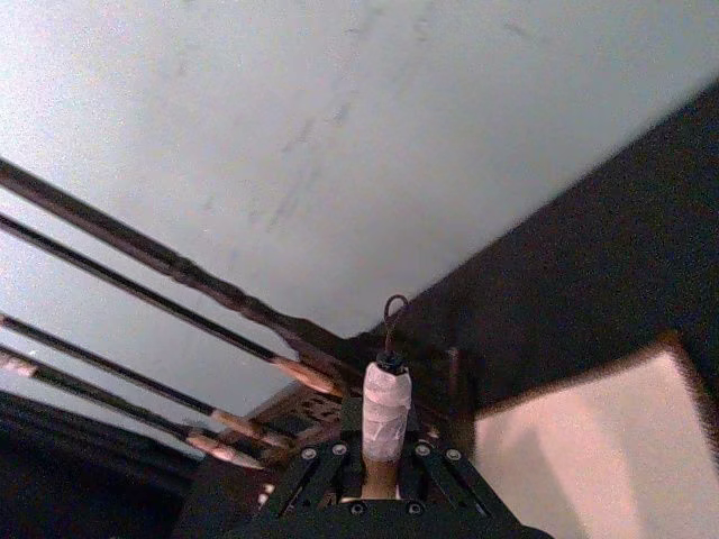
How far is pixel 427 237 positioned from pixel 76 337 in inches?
23.32

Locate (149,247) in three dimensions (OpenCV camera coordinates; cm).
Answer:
(-10.2, -1.1, 21.8)

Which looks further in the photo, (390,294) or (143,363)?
(143,363)

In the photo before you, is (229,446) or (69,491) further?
(69,491)

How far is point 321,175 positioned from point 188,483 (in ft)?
3.032

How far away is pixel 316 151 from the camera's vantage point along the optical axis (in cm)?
35.1

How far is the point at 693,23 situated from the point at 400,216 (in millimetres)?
224

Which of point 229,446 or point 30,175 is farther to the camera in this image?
point 229,446

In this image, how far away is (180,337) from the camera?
0.624 metres

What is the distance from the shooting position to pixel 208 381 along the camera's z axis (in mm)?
714

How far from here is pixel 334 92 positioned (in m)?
0.312

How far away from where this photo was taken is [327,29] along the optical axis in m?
0.281

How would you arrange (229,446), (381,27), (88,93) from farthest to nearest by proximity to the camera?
(229,446), (88,93), (381,27)

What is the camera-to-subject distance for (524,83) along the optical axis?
0.930ft

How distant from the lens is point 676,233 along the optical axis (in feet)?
0.754

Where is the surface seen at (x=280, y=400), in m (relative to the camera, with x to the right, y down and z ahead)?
(-0.055, 0.093, 0.315)

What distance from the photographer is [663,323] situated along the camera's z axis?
0.212 m

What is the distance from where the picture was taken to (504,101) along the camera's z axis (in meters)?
0.295

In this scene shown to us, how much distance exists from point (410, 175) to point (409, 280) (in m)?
0.126

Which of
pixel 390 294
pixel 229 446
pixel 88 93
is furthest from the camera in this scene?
pixel 390 294

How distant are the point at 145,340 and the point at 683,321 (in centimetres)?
64.8

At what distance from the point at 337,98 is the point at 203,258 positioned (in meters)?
0.250

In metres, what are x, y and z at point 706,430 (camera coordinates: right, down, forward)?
(0.137, 0.063, 0.172)
